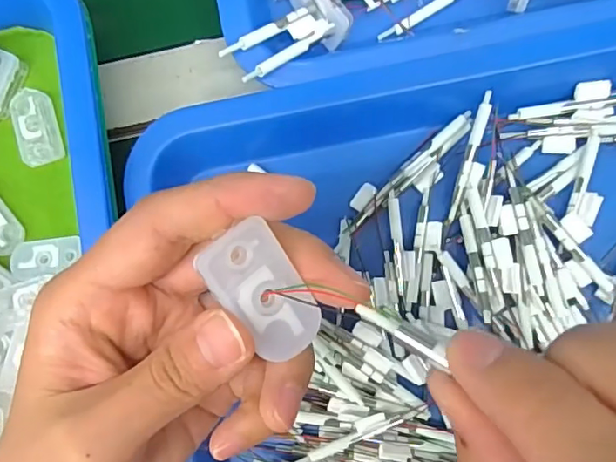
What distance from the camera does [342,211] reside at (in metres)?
0.279

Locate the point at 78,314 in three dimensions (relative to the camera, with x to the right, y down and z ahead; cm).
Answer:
(-6.2, 2.2, 14.0)

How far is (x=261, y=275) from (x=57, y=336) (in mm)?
58

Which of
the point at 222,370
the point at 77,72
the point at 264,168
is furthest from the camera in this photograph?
the point at 264,168

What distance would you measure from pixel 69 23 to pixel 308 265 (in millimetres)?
189

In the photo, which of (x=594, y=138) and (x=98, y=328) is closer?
(x=98, y=328)

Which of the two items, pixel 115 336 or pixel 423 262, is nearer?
pixel 115 336

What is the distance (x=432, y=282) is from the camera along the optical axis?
27.4 cm

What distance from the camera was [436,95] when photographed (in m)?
0.284

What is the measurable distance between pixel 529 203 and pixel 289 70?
0.129 metres

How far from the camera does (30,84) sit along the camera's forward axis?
0.278m

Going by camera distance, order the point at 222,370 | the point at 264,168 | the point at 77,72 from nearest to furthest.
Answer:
the point at 222,370 < the point at 77,72 < the point at 264,168

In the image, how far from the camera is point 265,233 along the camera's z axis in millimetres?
136

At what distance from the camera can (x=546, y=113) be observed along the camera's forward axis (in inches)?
10.96

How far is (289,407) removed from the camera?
0.469 ft

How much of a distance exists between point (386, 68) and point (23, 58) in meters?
0.183

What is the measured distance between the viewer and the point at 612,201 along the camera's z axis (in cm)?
27.4

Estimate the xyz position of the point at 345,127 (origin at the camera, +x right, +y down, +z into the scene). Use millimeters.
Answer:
(19, -53, 297)

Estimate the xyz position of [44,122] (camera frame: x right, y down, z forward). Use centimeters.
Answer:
(-13.3, -5.4, 27.1)

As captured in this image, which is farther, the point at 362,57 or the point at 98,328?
the point at 362,57

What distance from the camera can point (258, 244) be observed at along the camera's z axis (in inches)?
5.34

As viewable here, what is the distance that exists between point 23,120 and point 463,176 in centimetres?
22.0

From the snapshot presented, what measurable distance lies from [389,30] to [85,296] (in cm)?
21.4
